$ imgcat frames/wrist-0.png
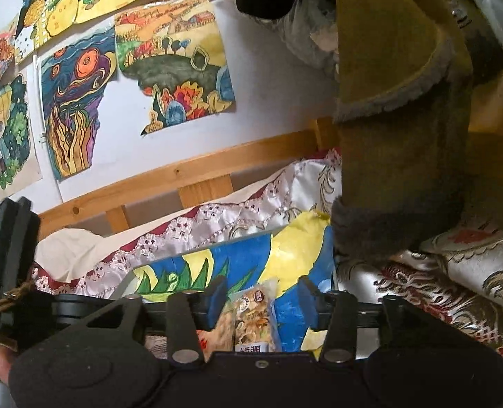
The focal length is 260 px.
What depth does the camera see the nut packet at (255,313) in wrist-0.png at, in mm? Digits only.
224
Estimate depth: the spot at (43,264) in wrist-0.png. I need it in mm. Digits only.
446
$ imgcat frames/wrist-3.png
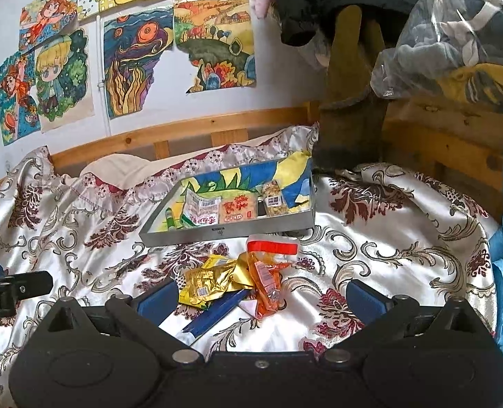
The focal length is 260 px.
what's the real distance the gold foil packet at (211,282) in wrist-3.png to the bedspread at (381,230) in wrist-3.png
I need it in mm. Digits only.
267
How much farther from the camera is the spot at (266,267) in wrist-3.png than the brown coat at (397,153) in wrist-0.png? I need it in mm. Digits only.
141
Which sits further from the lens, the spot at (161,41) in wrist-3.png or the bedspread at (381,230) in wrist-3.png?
spot at (161,41) in wrist-3.png
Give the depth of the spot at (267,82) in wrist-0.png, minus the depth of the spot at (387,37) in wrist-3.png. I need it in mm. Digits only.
179
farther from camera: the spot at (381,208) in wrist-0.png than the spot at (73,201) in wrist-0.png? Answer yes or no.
No.
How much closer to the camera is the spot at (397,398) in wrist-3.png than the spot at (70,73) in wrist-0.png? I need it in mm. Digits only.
470
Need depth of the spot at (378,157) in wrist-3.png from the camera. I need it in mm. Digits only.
502
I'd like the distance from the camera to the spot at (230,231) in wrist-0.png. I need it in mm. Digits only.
434
